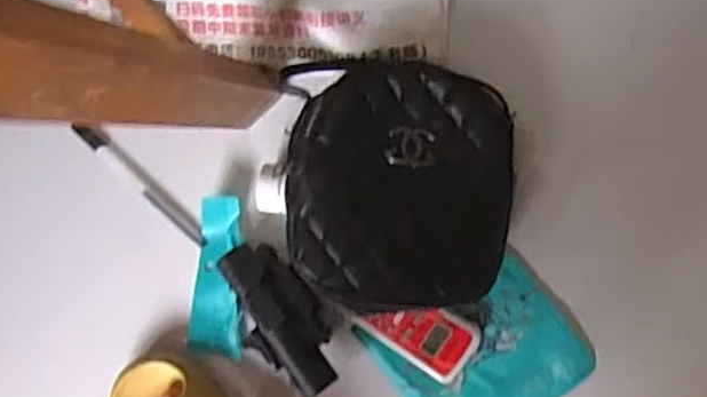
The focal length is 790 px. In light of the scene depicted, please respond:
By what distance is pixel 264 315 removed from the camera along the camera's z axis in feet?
2.09

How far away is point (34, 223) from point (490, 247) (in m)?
1.29

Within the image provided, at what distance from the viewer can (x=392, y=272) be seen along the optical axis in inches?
23.45

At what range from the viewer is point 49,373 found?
1767mm

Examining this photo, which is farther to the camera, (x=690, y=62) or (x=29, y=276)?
(x=29, y=276)

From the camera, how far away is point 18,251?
161.9cm

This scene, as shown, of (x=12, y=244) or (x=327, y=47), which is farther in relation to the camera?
(x=12, y=244)

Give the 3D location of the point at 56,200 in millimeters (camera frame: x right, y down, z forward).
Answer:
(-633, 5, 1689)

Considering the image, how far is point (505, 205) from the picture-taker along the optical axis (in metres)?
0.62

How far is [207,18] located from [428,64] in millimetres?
191

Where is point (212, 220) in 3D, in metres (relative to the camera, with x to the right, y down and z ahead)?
(-0.121, 0.019, 0.678)

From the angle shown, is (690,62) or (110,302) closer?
(690,62)

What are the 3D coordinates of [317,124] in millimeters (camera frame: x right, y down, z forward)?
(-27, -57, 600)

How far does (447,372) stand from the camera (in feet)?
2.13

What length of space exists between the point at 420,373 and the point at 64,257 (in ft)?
4.24

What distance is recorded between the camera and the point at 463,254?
1.981 feet

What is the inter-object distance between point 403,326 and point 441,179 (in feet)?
0.43

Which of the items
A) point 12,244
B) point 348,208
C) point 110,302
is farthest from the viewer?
point 110,302

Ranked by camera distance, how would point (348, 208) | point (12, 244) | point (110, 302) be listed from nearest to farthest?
point (348, 208) → point (12, 244) → point (110, 302)

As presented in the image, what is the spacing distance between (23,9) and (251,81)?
0.918ft

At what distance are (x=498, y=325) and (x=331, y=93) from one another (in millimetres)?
234

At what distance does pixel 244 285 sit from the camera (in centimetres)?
64.9

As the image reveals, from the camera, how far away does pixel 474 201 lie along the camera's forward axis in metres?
0.61
